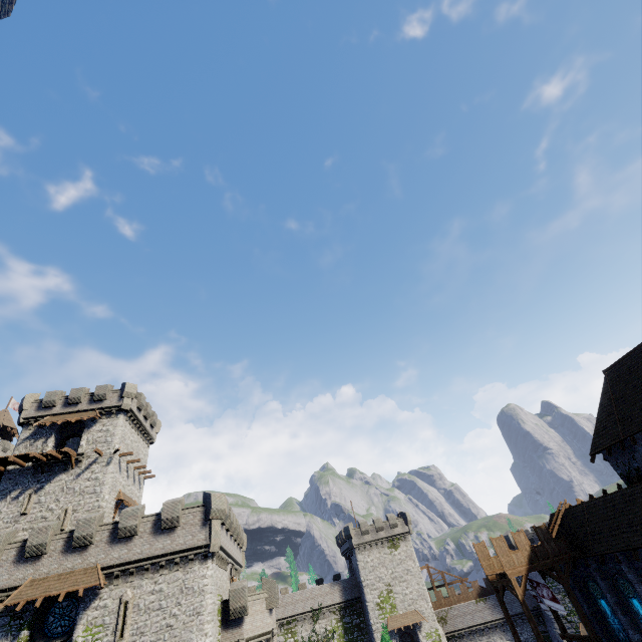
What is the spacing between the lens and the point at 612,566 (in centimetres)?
2314

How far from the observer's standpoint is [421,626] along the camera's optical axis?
1832 inches

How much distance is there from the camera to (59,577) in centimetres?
2227

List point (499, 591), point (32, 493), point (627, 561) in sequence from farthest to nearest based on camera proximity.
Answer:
1. point (32, 493)
2. point (499, 591)
3. point (627, 561)

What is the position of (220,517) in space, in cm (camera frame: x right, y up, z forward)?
(-809, -1573, 2575)

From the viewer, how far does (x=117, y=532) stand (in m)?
24.0

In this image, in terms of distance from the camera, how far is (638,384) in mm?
24250

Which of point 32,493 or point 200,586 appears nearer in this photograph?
point 200,586

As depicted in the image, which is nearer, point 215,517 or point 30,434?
point 215,517

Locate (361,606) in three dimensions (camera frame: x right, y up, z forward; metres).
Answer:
(6.27, -44.06, 49.56)

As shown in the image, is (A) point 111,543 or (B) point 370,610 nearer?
(A) point 111,543

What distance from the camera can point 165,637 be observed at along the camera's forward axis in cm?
2119

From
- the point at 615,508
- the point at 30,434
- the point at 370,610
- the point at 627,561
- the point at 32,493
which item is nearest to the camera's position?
the point at 627,561

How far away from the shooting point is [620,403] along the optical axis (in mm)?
25266

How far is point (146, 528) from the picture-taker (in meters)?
24.7

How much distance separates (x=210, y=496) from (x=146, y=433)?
20.8 metres

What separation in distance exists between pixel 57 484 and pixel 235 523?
17.6 meters

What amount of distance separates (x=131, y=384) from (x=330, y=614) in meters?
45.2

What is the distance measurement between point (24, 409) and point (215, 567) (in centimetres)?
2776

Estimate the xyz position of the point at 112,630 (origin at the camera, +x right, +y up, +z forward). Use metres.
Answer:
(-13.74, -20.43, 21.19)

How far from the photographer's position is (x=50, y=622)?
21.8 m

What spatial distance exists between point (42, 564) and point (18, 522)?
9.75 meters

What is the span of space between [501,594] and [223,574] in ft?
74.3
